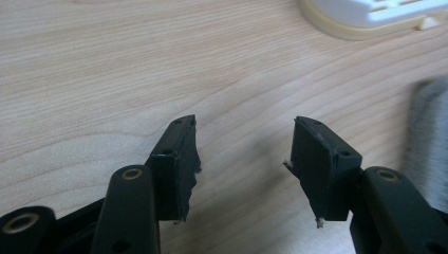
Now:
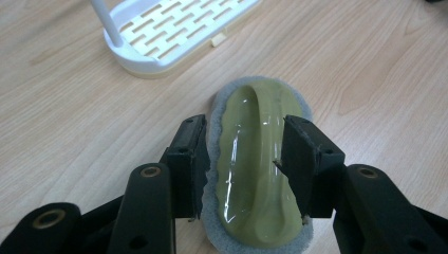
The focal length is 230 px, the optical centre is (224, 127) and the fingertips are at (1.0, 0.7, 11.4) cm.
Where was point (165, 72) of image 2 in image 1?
[361, 33]
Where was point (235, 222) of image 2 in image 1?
out of view
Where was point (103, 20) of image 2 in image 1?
out of view
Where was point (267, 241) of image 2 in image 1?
out of view
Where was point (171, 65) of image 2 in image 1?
[376, 25]
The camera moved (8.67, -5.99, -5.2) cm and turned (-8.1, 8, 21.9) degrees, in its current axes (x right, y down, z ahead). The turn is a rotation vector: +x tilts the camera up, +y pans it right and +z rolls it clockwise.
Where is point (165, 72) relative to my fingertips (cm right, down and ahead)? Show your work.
Same point in image 1: (361, 33)
Lens distortion: small
With the camera's turn undone = (361, 33) rotated by (8.1, -8, -21.9) degrees = (280, -40)
Parallax in x = 280 - 165 = 115 px
Pixels from centre = 280 - 224 = 56 px
Depth = (focal length * move right - pixels from centre * move ahead) / parallax = (230 * 8.67 - 56 * (-5.2)) / 115 = (1994.1 - (-291.2)) / 115 = 2285.3 / 115 = 19.9 cm
Right of the camera = (x - centre x) * depth / focal length = (165 - 224) * 19.9 / 230 = -5.1 cm
Down from the camera = (y - centre y) * depth / focal length = (72 - 127) * 19.9 / 230 = -4.8 cm
From the fingertips = (right, down, depth) - fingertips = (-5.1, -4.8, 19.9) - (1.0, 0.7, 11.4) = (-6.1, -5.5, 8.5) cm
Would closing now pinch that exact spot? no
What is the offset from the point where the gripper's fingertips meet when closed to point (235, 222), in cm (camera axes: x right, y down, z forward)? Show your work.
Same point in image 1: out of view, so can't triangulate
Estimated depth ≈ 14.0 cm
Right of the camera = (x - centre x) * depth / focal length = (235 - 224) * 14.0 / 230 = 0.7 cm
Down from the camera = (y - centre y) * depth / focal length = (222 - 127) * 14.0 / 230 = 5.8 cm
From the fingertips = (right, down, depth) - fingertips = (0.7, 5.8, 14.0) - (1.0, 0.7, 11.4) = (-0.3, 5.1, 2.6) cm
Would closing now pinch that exact spot? no
